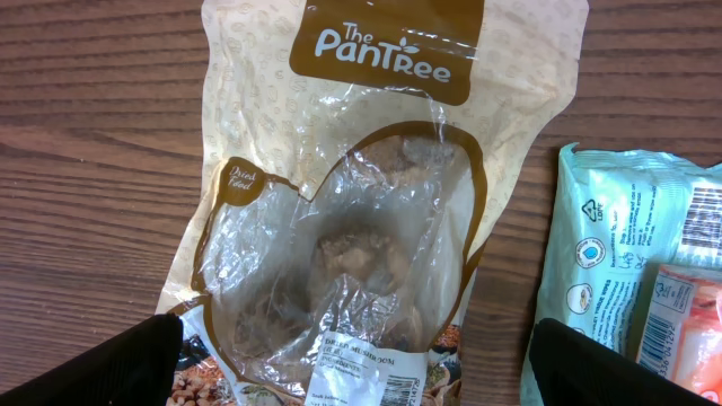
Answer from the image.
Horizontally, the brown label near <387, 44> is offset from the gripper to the right.
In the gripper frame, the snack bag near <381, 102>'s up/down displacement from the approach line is 0.046 m up.
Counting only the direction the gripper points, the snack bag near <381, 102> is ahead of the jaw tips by 0.083 m.
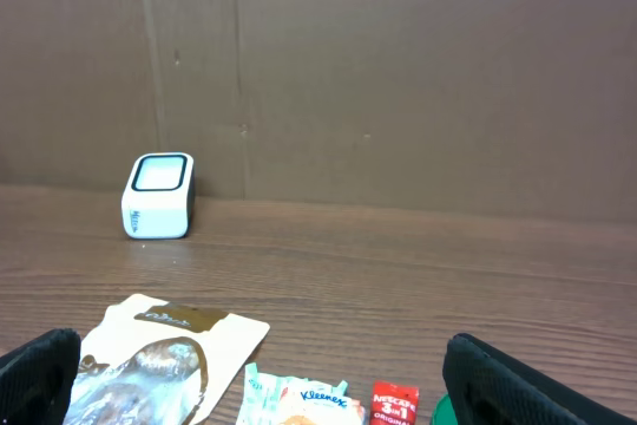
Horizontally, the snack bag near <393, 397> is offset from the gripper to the right.
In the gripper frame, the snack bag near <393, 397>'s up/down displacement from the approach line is 0.173 m down.
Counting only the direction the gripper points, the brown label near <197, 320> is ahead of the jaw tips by 0.223 m.
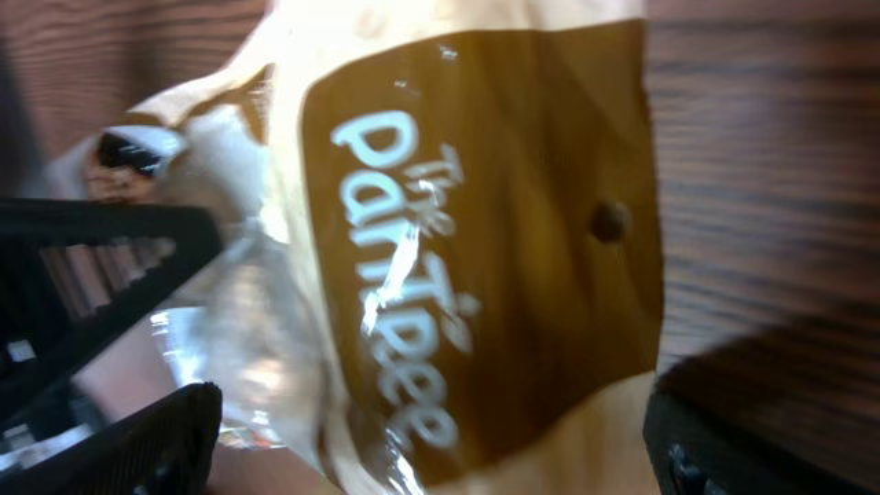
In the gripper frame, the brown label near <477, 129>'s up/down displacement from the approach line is 0.055 m up.
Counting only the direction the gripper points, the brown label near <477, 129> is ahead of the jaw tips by 0.019 m.
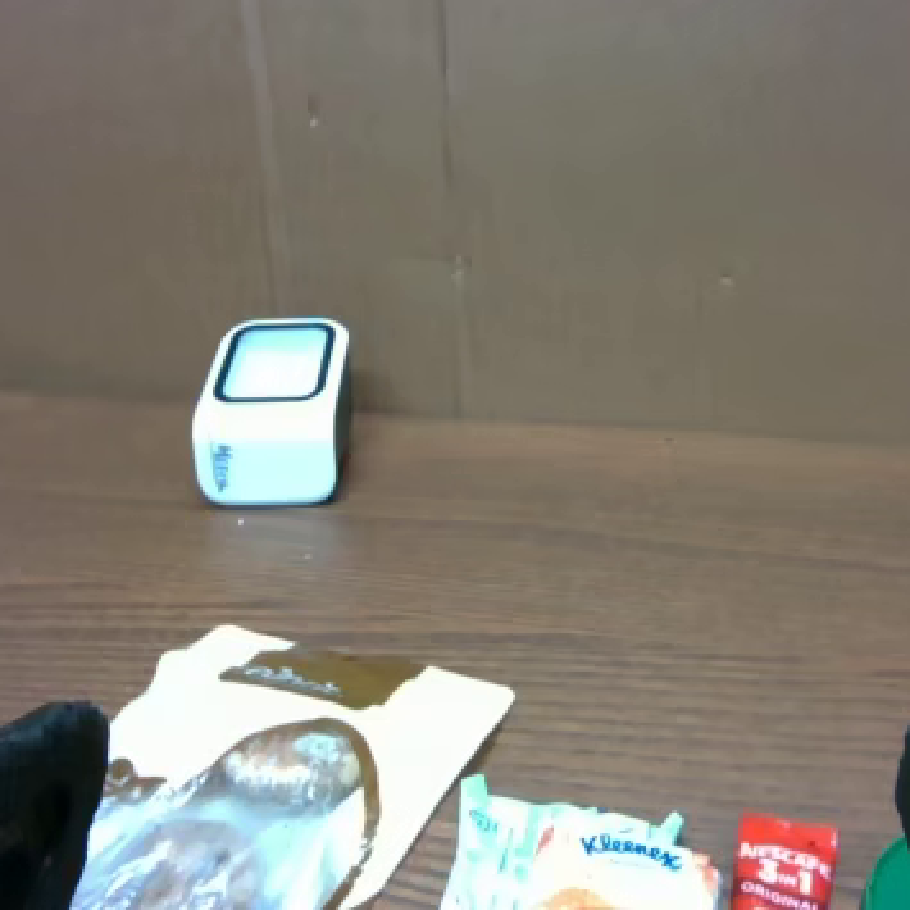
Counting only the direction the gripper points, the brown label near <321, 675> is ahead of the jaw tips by 0.229 m.
